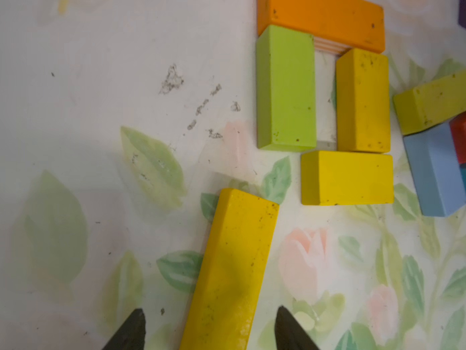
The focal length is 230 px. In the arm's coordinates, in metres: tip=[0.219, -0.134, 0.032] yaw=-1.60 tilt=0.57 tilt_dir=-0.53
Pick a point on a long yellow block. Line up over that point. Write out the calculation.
Long yellow block: at (226, 289)
Going straight down, the gripper lands at: (204, 308)
Error right in the picture ≈ 0.011 m
Error up in the picture ≈ 0.007 m
Picture right, in the arm's axes = (cos(yaw), sin(yaw)) = (cos(-1.60), sin(-1.60)) = (-0.029, -1.000)
Picture up, in the arm's axes = (-sin(yaw), cos(yaw)) = (1.000, -0.029)
Move = error right · picture right + error up · picture up = 0.011 · (-0.029, -1.000) + 0.007 · (1.000, -0.029) = (0.007, -0.011) m
New position = tip + move = (0.219, -0.134) + (0.007, -0.011) = (0.226, -0.145) m
Distance to move = √(0.007² + (-0.011)²) = 0.013 m
Already lined up (within 0.02 m)? 0.013 < 0.02, so yes
